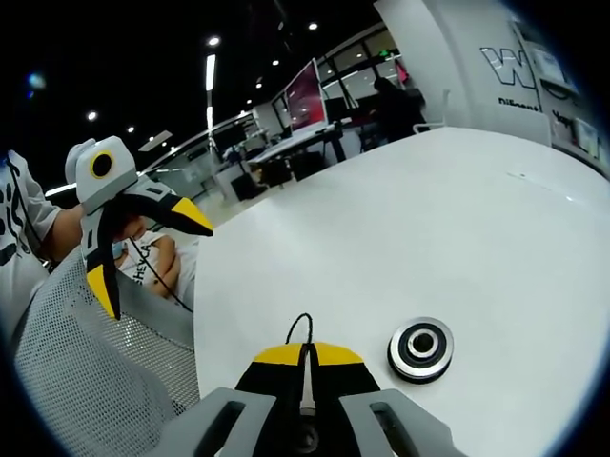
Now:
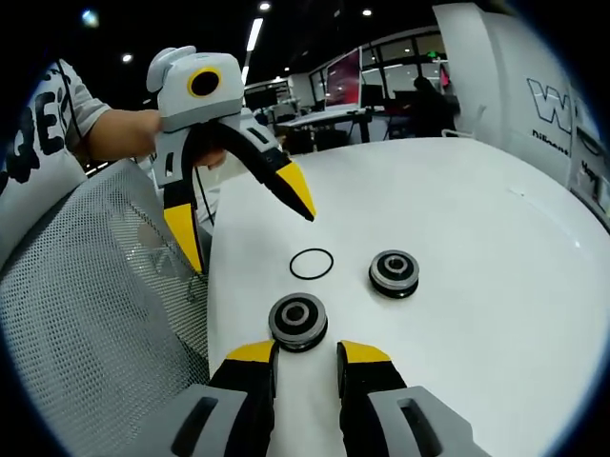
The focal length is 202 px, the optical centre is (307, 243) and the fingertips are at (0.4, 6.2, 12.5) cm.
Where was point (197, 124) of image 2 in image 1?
[108, 201]
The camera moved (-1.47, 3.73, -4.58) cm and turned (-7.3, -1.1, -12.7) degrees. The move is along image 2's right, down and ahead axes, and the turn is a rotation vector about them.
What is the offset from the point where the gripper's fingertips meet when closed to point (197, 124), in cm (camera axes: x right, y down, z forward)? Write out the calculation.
Match in image 1: (108, 201)
Lens distortion: too large to triangulate
Estimated depth ~ 13.7 cm
Right of the camera ~ -9.7 cm
Down from the camera ~ -10.6 cm
Offset = (right, down, depth) - fingertips = (-9.7, -10.6, 13.7) - (0.4, 6.2, 12.5) = (-10.1, -16.8, 1.2) cm
Between the fingers? no
